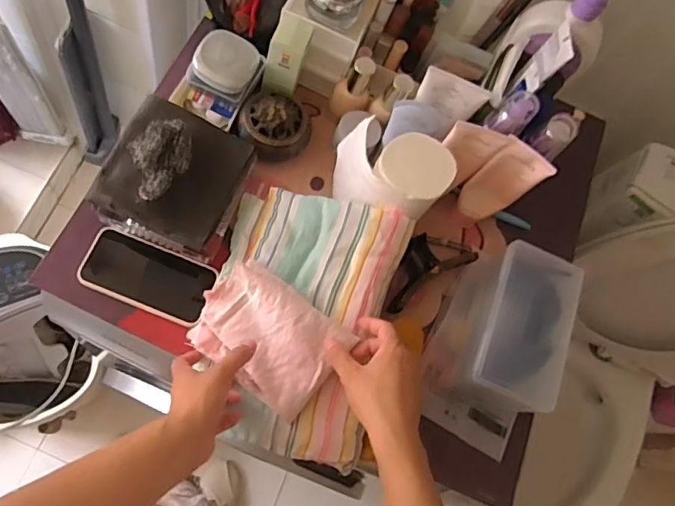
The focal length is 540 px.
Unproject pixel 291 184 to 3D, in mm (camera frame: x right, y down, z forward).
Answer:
(-63, -87, 685)

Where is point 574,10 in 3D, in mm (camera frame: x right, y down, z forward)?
(260, -273, 654)

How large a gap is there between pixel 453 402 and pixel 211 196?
0.361m

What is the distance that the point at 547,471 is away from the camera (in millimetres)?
1200

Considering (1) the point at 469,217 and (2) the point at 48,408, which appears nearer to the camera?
(1) the point at 469,217

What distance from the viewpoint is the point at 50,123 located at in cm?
116.8

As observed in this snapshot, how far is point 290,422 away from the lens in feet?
1.736

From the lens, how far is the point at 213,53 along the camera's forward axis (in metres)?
0.621

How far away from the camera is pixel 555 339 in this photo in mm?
613

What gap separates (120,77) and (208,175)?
1.971 feet

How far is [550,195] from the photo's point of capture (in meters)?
0.787

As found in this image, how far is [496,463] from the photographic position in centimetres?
61.5

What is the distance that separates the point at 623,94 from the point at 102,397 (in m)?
1.204

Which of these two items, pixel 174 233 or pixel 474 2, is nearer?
pixel 174 233

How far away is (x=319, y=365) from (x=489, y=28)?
493mm

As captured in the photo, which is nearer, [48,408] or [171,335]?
[171,335]

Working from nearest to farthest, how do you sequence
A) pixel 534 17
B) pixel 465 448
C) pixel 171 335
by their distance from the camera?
pixel 171 335, pixel 465 448, pixel 534 17

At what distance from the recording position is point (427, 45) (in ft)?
2.308

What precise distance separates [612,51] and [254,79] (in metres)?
0.657

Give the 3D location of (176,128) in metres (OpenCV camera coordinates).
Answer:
(-0.177, -0.135, 0.562)

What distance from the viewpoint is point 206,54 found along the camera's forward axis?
620 millimetres

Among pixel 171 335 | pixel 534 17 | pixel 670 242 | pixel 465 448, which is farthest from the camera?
pixel 670 242

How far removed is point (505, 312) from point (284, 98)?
350 millimetres
